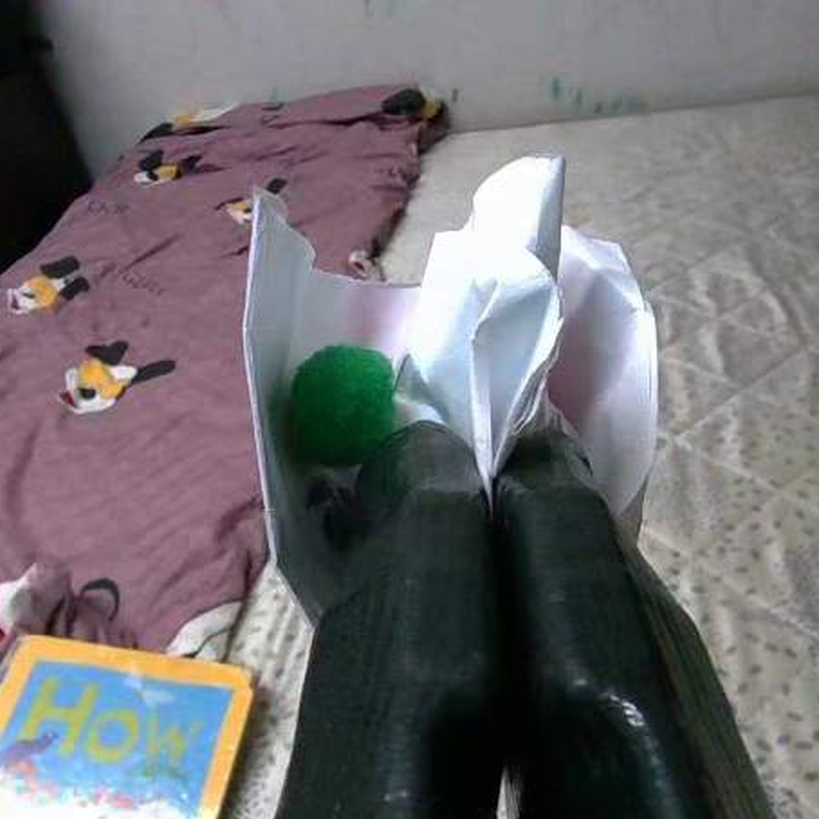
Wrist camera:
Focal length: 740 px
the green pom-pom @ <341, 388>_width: 1.4 centimeters
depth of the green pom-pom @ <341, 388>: 9.9 centimeters
